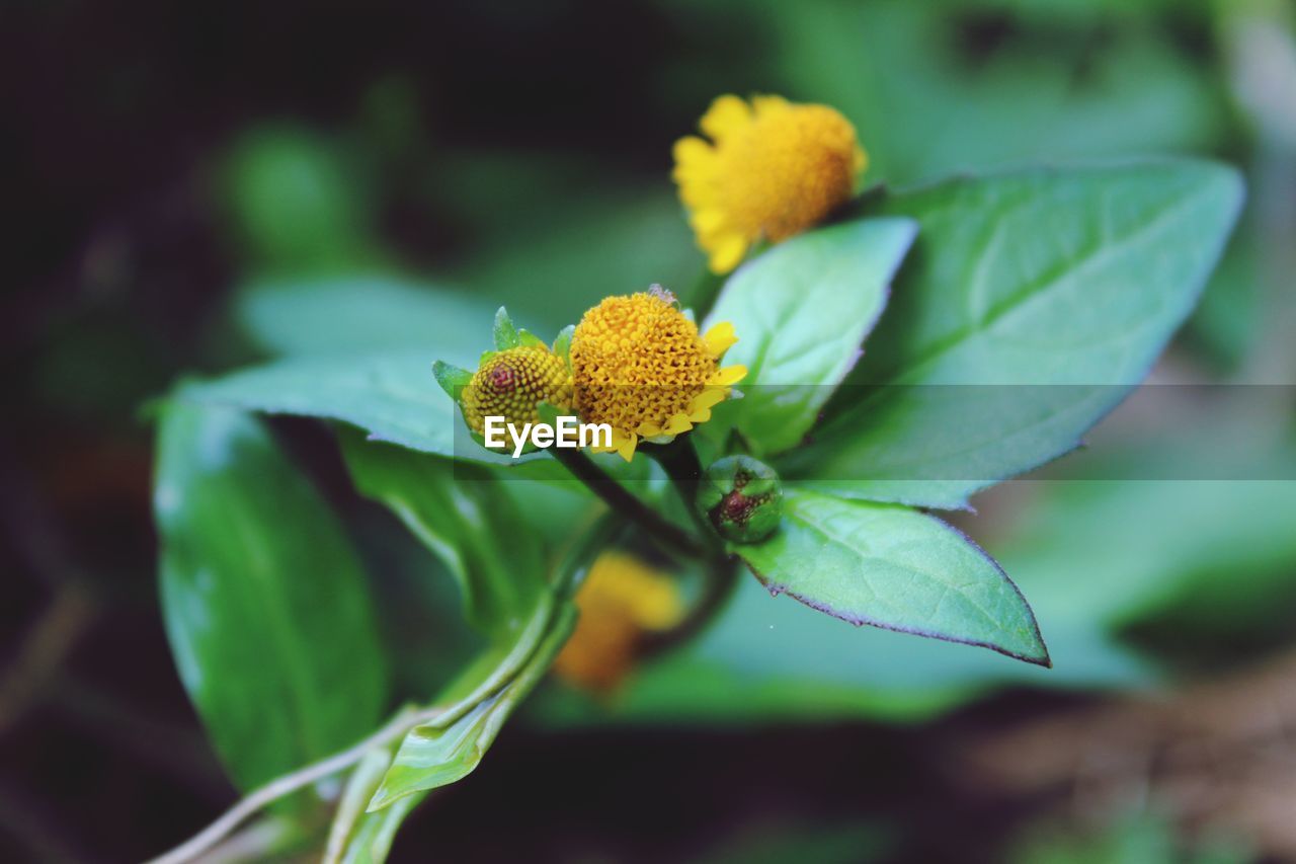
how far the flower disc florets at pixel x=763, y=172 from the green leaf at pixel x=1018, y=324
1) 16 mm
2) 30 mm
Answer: 1
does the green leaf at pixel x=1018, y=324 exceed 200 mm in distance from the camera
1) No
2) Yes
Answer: 1
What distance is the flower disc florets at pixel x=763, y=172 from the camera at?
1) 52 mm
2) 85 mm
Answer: 2
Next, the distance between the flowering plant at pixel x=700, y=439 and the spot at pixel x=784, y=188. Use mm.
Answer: 15 mm
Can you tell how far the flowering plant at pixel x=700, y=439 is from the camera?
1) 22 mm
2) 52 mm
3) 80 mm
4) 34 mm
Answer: 3
